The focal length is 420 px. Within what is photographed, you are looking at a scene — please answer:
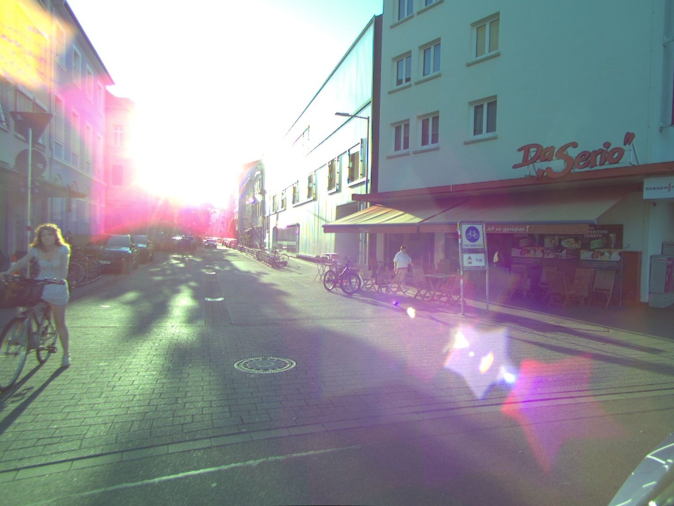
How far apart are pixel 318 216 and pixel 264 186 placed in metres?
29.5

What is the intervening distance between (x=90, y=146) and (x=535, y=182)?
26.1 metres

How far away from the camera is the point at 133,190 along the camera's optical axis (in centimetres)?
3850

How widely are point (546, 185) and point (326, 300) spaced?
768 cm

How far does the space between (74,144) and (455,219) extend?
22356 mm

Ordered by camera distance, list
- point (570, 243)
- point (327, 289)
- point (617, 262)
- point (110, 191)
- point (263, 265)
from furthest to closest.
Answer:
point (110, 191)
point (263, 265)
point (327, 289)
point (570, 243)
point (617, 262)

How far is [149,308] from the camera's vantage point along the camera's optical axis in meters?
9.63

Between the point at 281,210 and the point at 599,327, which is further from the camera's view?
the point at 281,210

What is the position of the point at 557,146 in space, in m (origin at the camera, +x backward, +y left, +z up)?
(-11.74, -6.10, 2.82)

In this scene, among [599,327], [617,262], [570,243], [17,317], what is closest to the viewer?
[17,317]

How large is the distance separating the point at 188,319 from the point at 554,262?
10.8 metres

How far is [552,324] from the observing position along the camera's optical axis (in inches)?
338

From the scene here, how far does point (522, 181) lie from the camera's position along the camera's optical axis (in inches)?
494

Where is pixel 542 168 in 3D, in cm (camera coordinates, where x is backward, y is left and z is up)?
(-1199, -581, 232)

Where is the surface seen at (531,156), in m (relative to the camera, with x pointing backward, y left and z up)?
(-12.34, -5.65, 2.70)

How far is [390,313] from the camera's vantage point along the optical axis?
9755 millimetres

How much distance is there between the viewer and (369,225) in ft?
49.0

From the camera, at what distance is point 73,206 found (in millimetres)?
23752

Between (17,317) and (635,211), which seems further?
(635,211)

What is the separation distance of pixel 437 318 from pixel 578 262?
619cm

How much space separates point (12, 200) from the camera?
15503 millimetres

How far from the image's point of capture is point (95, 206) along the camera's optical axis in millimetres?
27788

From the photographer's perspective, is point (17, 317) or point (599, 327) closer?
point (17, 317)
